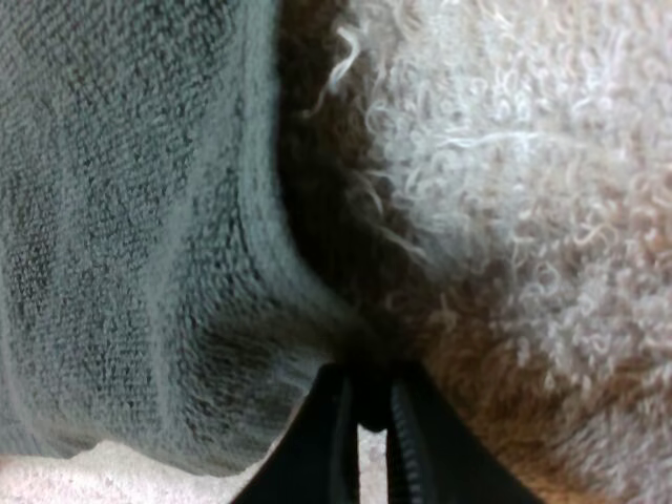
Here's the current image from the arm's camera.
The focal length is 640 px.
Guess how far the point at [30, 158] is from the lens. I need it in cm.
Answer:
~15.3 centimetres
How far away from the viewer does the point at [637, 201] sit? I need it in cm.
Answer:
~9.1 centimetres
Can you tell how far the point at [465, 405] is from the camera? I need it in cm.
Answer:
~12.0 centimetres
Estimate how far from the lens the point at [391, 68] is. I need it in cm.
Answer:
~10.5 centimetres
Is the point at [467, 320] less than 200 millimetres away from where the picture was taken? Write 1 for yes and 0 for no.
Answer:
1
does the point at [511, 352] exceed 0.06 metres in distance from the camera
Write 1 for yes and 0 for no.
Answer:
1
